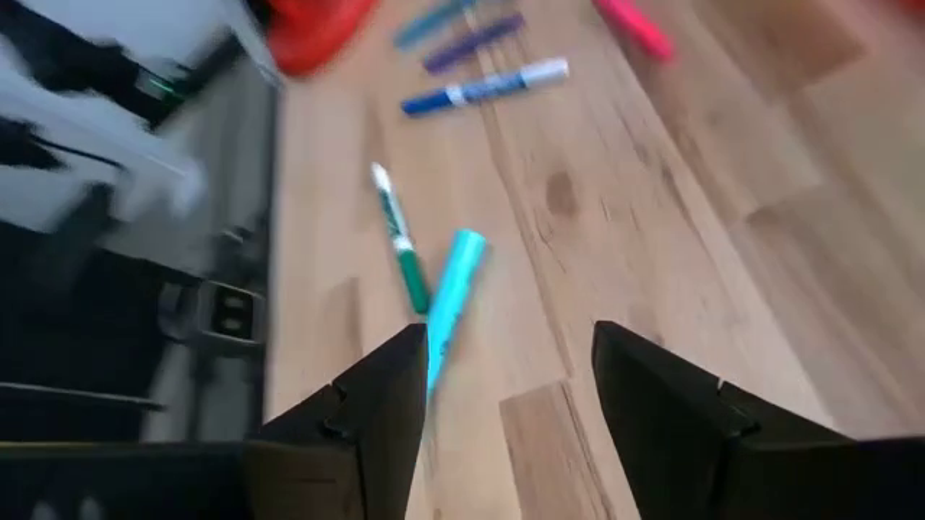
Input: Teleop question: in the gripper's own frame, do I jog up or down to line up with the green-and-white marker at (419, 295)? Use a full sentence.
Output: To aim directly at the green-and-white marker at (419, 295), the end effector must shift, in its own frame, down.
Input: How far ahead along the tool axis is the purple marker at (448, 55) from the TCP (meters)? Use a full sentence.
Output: The fingertips would draw level with the purple marker at (448, 55) after a forward move of 0.31 meters.
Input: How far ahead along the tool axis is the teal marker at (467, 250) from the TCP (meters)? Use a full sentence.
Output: The fingertips would draw level with the teal marker at (467, 250) after a forward move of 0.16 meters.
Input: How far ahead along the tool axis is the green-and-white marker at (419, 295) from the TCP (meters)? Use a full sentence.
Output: The fingertips would draw level with the green-and-white marker at (419, 295) after a forward move of 0.17 meters.
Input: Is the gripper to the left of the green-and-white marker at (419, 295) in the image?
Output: No
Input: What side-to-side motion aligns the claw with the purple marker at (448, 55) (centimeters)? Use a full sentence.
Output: The off-center distance of the purple marker at (448, 55) from the gripper centerline is 3 centimeters left.
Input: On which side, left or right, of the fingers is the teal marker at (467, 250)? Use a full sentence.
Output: With the gripper as reference, the teal marker at (467, 250) sits to the left.
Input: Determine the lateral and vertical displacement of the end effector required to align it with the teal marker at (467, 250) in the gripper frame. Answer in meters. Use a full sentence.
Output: To center the teal marker at (467, 250) on the tool axis, the gripper moves 0.01 meters left and 0.04 meters down.
